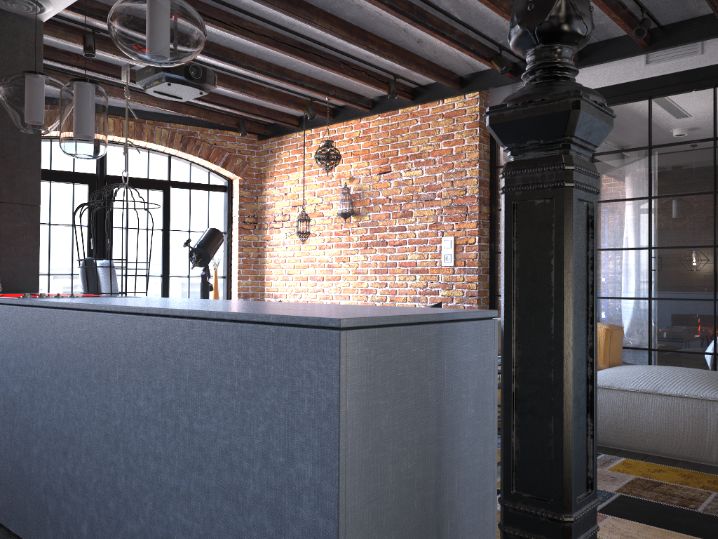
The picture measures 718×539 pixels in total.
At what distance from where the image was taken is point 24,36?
353 centimetres

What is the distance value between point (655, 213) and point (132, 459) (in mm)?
4149

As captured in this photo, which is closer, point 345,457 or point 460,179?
point 345,457

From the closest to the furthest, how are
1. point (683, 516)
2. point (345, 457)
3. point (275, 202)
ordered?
point (345, 457)
point (683, 516)
point (275, 202)

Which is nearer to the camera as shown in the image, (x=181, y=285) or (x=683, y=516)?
(x=683, y=516)

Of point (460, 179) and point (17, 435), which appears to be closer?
point (17, 435)

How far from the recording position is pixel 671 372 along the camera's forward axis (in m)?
3.65

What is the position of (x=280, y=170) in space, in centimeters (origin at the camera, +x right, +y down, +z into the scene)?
(-89, -116, 705)

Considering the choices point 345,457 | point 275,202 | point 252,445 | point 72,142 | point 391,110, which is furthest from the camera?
point 275,202

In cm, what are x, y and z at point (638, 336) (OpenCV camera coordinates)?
(209, 47, 465)

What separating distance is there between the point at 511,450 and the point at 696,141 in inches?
158

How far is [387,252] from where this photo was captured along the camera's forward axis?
19.7ft

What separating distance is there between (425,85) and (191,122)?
8.94ft

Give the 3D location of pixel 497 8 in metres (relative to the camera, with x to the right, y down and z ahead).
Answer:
(0.85, -1.63, 3.82)

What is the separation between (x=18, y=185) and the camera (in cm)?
351

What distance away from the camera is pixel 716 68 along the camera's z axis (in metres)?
4.32

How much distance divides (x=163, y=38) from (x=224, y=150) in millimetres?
4918

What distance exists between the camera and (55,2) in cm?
336

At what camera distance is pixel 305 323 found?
124 cm

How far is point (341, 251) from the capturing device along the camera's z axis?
640 centimetres

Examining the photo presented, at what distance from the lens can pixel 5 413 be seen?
227 centimetres

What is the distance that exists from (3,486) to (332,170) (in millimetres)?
4724

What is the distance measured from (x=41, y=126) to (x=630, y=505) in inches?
127
